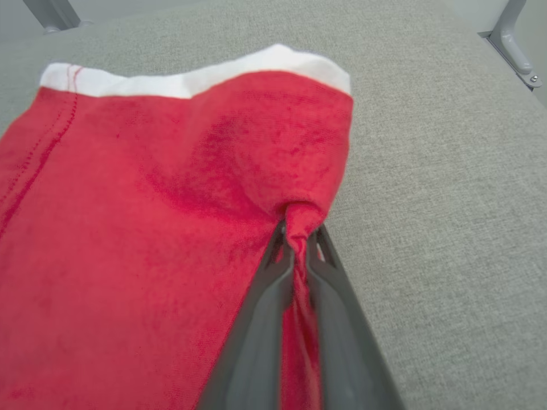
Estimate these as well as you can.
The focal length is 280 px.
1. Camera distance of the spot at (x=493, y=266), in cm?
14.0 cm.
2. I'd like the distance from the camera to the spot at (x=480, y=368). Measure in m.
0.119 m or so.
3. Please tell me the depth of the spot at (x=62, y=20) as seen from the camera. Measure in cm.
About 52.7 cm.
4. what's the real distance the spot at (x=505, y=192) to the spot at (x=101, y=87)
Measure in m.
Approximately 0.280 m.
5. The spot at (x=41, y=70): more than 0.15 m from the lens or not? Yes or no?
Yes.
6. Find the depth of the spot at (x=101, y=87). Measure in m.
Depth: 0.206 m.
